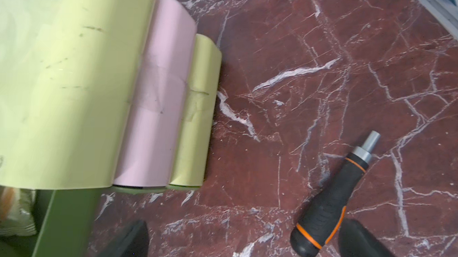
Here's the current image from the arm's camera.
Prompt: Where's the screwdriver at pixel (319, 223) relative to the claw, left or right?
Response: From what I can see, right.

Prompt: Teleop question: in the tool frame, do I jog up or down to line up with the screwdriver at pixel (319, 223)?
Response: You'd move down.

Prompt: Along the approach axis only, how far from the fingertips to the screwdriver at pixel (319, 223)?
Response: I'd say 4.0 in.

